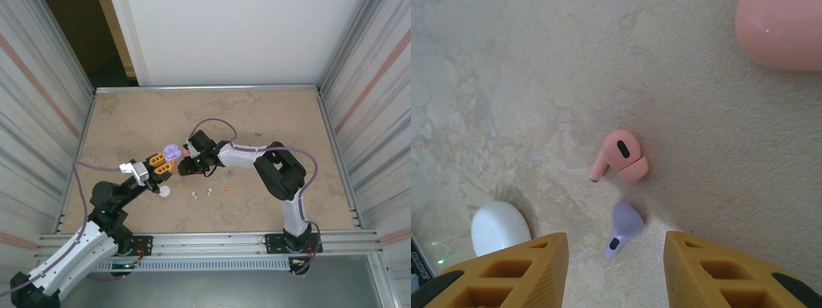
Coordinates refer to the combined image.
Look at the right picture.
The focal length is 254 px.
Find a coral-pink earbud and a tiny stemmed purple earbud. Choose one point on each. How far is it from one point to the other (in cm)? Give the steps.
Coral-pink earbud: at (623, 158), depth ≈ 10.0 cm
Tiny stemmed purple earbud: at (624, 231), depth ≈ 10.5 cm
Gap in the image plane ≈ 3.0 cm
Depth gap = 10.5 − 10.0 = 0.5 cm
Total distance = √(gap in the image plane² + depth gap²) = √(3.0² + 0.5²) = 3.0 cm
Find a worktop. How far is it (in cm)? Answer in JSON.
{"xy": [506, 95], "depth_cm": 16.2}
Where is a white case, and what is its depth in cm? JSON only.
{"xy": [499, 225], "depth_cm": 15.2}
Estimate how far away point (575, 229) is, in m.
0.139
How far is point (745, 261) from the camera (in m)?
0.069
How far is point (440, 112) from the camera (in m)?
0.224
